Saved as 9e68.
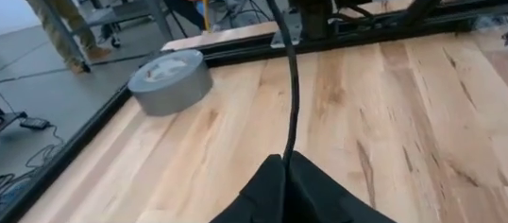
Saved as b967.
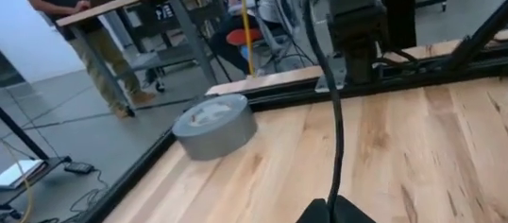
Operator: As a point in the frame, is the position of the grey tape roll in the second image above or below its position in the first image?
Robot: below
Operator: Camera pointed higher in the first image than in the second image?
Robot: no
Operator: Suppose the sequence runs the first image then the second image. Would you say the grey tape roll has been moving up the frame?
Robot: no
